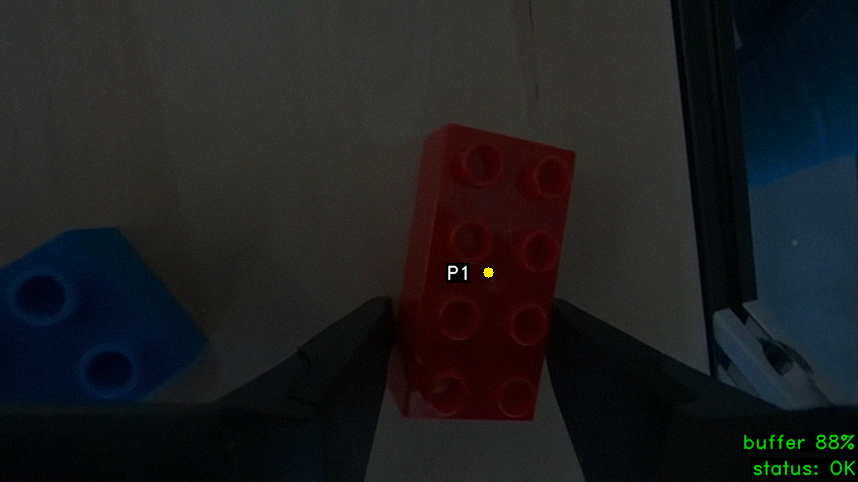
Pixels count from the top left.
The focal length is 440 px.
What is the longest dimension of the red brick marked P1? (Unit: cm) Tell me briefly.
Around 5.9 cm long.

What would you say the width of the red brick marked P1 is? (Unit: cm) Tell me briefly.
Around 3.3 cm, I'd say.

